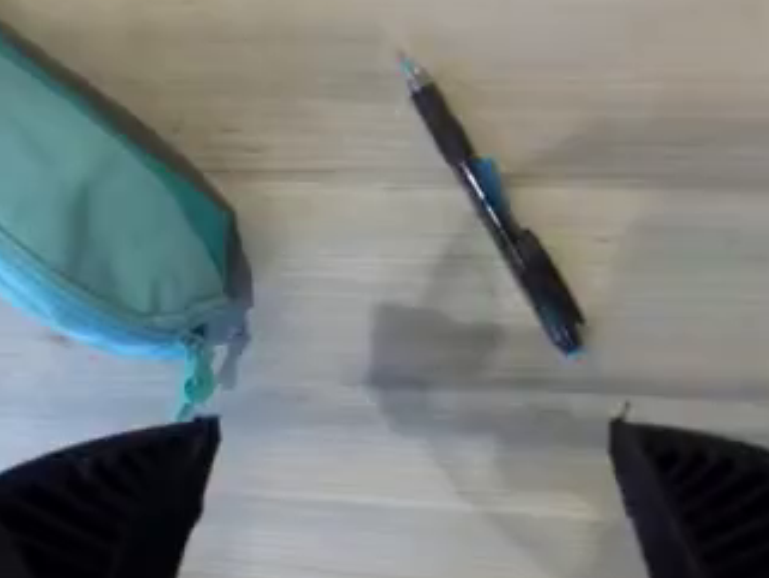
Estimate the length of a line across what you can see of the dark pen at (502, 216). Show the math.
Real size ≈ 14.2 cm
Endpoints: (410, 58), (579, 348)
Size in pixels = √((579 − 410)² + (348 − 58)²) = 336 px
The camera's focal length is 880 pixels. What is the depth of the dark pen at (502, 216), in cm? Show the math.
Distance = focal length × real size ÷ size in pixels = 880 × 14.2 ÷ 336 = 37.2 cm
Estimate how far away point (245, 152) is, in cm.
38.7
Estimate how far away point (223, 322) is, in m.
0.401
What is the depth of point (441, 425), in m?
0.397
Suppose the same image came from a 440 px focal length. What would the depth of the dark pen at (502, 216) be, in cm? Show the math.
Distance = focal length × real size ÷ size in pixels = 440 × 14.2 ÷ 336 = 18.6 cm
